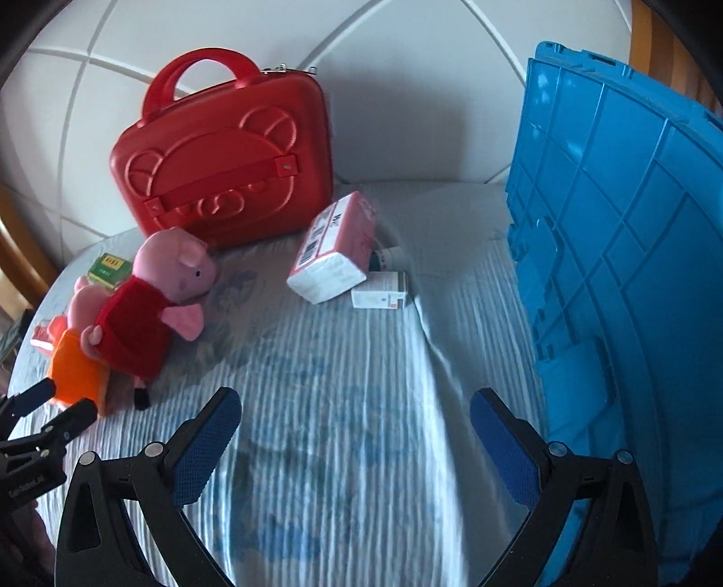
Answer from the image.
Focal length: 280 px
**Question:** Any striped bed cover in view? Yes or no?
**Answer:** yes

